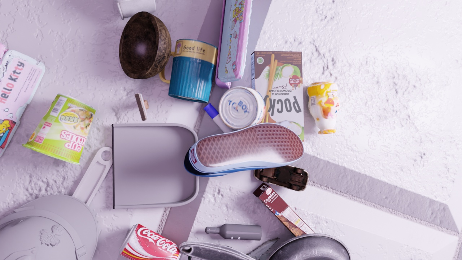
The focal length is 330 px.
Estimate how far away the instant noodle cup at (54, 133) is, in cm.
59.8
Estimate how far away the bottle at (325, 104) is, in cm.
68.9
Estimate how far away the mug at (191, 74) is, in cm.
64.3
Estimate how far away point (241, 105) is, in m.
0.631
